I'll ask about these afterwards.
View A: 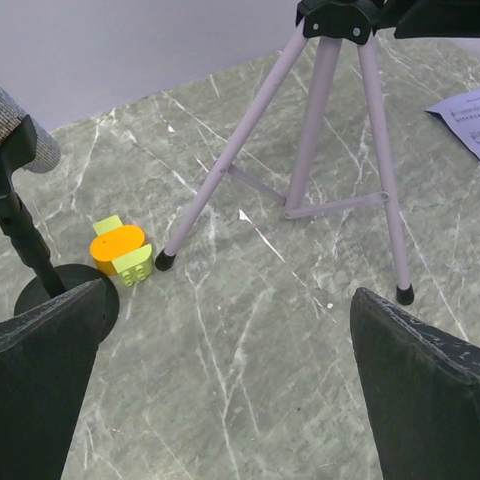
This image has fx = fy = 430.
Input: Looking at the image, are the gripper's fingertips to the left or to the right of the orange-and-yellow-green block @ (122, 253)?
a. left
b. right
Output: b. right
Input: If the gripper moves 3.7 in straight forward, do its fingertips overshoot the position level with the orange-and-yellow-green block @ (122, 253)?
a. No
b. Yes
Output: a. No
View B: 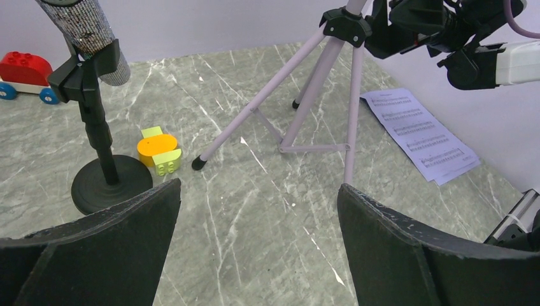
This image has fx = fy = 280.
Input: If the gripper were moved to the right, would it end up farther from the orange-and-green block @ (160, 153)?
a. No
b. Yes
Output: b. Yes
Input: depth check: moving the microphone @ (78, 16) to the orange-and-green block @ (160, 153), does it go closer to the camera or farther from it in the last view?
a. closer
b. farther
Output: b. farther
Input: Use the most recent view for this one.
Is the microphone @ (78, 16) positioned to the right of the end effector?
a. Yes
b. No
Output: b. No
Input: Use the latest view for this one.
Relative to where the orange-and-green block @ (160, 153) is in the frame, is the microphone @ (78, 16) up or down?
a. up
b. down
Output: a. up
